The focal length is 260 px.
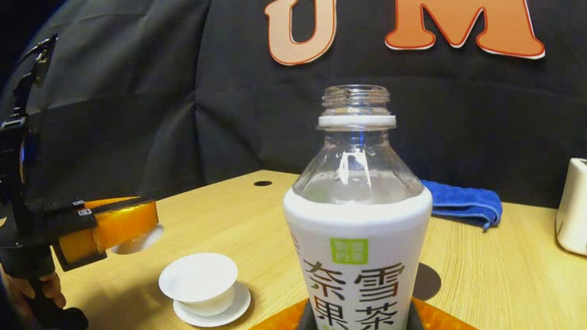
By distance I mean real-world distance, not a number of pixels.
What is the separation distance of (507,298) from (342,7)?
770 millimetres

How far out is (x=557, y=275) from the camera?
0.574ft

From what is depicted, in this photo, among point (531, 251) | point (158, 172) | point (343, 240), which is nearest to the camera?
point (343, 240)

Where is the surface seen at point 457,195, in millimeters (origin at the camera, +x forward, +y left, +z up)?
(440, -331, -66)

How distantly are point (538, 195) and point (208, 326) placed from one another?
0.669 meters

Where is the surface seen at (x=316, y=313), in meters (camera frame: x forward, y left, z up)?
(0.103, -0.007, -0.080)

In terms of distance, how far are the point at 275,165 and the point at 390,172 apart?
766mm

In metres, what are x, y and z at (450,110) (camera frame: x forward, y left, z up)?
(0.463, -0.324, 0.144)

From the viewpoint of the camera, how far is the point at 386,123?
8.7 centimetres

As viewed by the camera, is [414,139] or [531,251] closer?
[531,251]

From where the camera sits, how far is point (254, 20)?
757 millimetres

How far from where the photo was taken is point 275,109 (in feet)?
2.555

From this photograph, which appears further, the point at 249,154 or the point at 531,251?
the point at 249,154

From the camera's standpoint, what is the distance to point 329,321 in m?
0.095

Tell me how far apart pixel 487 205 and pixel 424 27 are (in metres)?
0.462

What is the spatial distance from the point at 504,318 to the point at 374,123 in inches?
11.16

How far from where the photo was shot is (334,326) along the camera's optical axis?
0.094 meters

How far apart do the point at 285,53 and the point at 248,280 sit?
2.236 feet

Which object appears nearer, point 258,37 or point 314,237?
point 314,237

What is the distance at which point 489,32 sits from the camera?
34.6cm

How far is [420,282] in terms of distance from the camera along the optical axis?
0.844 ft

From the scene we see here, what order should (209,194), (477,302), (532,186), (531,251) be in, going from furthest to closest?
(209,194), (532,186), (531,251), (477,302)

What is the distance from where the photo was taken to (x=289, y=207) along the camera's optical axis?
0.089 meters
